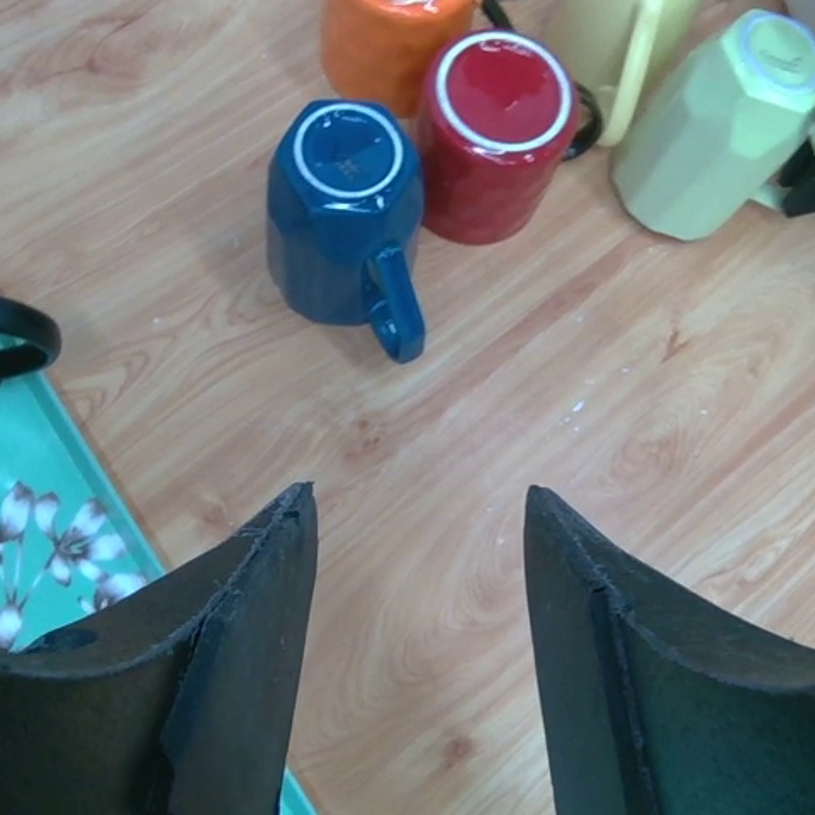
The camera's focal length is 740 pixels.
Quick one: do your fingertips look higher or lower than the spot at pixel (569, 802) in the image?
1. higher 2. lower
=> 1
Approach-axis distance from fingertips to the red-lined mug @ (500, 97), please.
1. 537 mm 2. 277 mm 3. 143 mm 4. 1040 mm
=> 2
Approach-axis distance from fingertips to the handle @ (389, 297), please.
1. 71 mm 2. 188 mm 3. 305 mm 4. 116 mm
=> 2
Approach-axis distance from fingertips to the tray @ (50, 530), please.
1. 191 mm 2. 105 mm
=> 2
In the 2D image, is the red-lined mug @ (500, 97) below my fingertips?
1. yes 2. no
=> 2
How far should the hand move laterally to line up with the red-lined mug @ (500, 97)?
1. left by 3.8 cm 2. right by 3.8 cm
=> 2
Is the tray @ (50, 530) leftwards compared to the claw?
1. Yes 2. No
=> 1
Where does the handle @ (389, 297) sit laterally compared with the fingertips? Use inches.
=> Left by 0.7 in.
